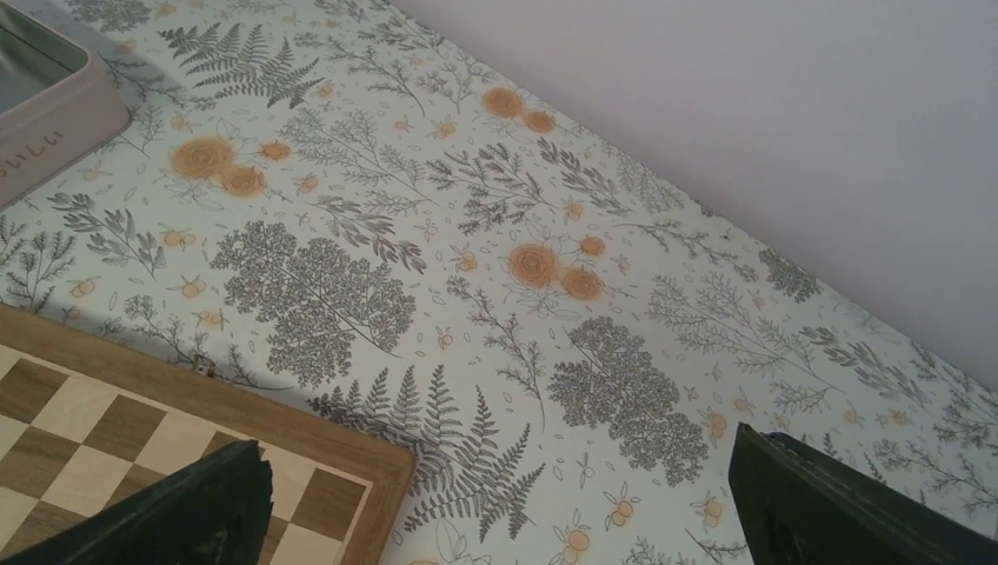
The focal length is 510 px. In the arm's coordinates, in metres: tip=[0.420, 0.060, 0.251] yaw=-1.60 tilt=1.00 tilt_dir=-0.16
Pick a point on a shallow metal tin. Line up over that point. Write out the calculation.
Shallow metal tin: at (64, 112)
Spot straight below the gripper: (437, 548)
Gap right in the image ≈ -0.289 m
Gap up in the image ≈ 0.268 m
Image right, in the arm's axes = (cos(yaw), sin(yaw)) = (cos(-1.60), sin(-1.60)) = (-0.029, -1.000)
Image up, in the arm's axes = (-sin(yaw), cos(yaw)) = (1.000, -0.029)
Move = gap right × image right + gap up × image up = -0.289 × (-0.029, -1.000) + 0.268 × (1.000, -0.029) = (0.276, 0.281) m
Goal = tip + move = (0.420, 0.060) + (0.276, 0.281) = (0.696, 0.341) m
Length of the move = √(0.276² + 0.281²) = 0.394 m
Lined up to begin with (within 0.02 m)? 0.394 ≥ 0.02, so no
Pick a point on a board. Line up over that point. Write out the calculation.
Board: at (112, 417)
Spot straight below the gripper: (437, 548)
Gap right in the image ≈ -0.189 m
Gap up in the image ≈ 0.060 m
Image right, in the arm's axes = (cos(yaw), sin(yaw)) = (cos(-1.60), sin(-1.60)) = (-0.029, -1.000)
Image up, in the arm's axes = (-sin(yaw), cos(yaw)) = (1.000, -0.029)
Move = gap right × image right + gap up × image up = -0.189 × (-0.029, -1.000) + 0.060 × (1.000, -0.029) = (0.065, 0.187) m
Goal = tip + move = (0.420, 0.060) + (0.065, 0.187) = (0.485, 0.247) m
Length of the move = √(0.065² + 0.187²) = 0.198 m
Lined up to begin with (within 0.02 m)? 0.198 ≥ 0.02, so no
